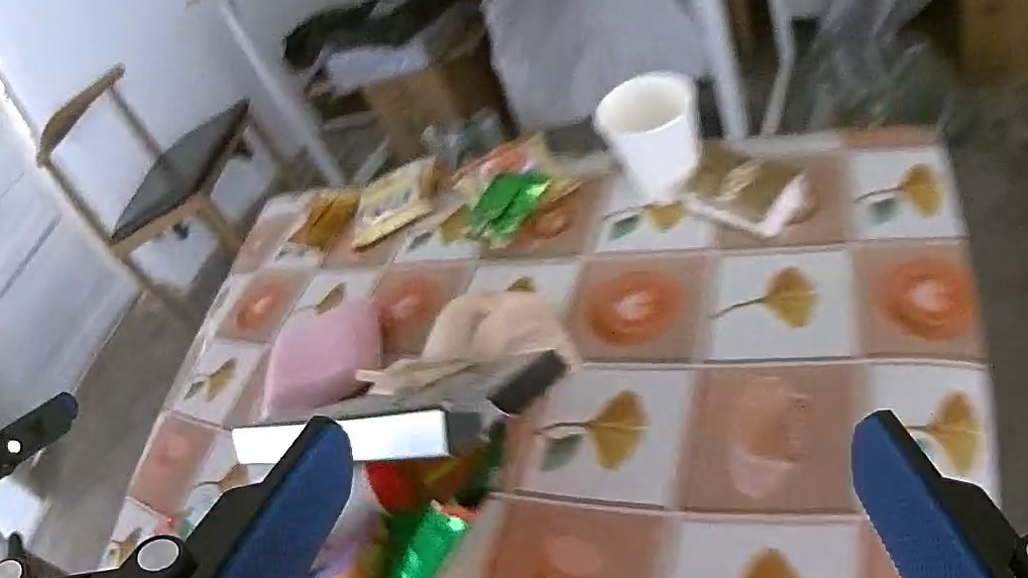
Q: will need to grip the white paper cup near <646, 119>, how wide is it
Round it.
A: roughly 0.07m
